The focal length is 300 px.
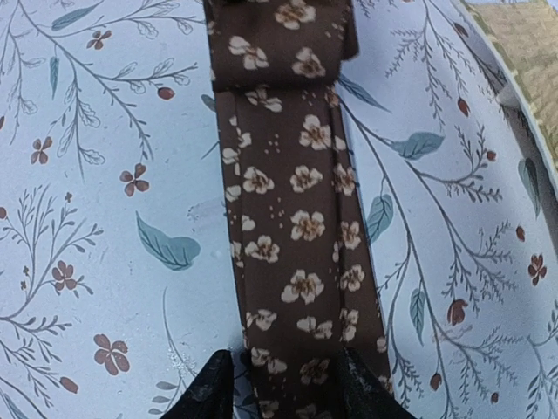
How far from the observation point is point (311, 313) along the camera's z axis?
9.4 centimetres

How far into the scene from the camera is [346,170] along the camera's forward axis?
107mm

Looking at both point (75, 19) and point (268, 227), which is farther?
point (75, 19)

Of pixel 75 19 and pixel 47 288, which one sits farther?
pixel 75 19

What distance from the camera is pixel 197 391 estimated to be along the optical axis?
67 millimetres

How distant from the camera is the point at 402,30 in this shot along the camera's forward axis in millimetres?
129

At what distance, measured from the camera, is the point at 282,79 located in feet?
0.28

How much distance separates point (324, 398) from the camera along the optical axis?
0.06m

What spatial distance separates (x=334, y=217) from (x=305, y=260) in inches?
0.69

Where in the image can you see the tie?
[296, 192]

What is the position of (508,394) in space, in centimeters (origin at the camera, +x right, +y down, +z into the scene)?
(11.7, 9.6, 10.0)

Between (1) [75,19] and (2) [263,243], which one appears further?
(1) [75,19]

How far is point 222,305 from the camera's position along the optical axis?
0.10m

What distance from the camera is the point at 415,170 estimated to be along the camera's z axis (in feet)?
0.38

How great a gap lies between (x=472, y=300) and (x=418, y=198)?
5.2cm

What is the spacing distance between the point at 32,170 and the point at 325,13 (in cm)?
13.4

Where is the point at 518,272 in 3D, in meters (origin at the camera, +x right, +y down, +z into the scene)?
(0.116, 0.032, 0.111)

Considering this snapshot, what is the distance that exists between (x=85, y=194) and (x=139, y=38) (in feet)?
0.26
